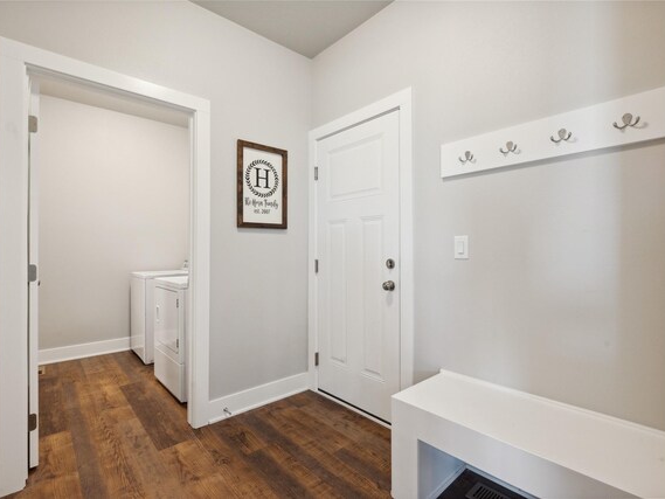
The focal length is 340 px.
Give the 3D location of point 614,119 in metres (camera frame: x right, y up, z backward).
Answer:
(1.06, 0.49, -1.30)

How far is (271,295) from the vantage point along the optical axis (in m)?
2.48

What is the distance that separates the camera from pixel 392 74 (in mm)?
2093

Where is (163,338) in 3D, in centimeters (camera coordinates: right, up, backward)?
(-138, -72, -270)

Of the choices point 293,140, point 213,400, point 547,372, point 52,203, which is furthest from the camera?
point 52,203

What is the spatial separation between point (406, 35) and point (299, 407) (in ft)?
8.19

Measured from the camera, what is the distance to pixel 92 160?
3479 mm

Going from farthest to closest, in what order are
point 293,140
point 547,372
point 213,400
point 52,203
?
point 52,203, point 293,140, point 213,400, point 547,372

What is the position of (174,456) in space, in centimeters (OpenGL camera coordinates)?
(-84, -110, -178)

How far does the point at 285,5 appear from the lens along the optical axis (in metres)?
2.11

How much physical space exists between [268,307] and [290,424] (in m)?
0.78

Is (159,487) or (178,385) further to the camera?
(178,385)

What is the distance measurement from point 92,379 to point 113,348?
813mm

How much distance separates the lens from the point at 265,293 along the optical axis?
2.45 m

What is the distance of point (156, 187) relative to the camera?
390 centimetres

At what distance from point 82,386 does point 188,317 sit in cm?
134

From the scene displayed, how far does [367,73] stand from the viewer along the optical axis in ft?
7.37

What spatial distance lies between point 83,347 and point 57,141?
2.08m

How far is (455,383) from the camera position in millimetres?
1675

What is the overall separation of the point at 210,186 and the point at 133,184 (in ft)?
7.15

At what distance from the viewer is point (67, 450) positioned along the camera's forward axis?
5.92 ft

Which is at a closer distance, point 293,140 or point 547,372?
point 547,372

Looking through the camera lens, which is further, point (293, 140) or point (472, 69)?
point (293, 140)
